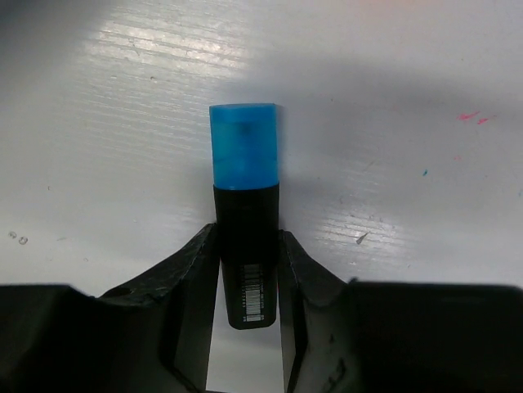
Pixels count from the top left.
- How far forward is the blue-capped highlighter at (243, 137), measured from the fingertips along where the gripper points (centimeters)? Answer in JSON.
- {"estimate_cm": 1.3}
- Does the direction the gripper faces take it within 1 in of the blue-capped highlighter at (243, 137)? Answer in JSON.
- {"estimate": false}
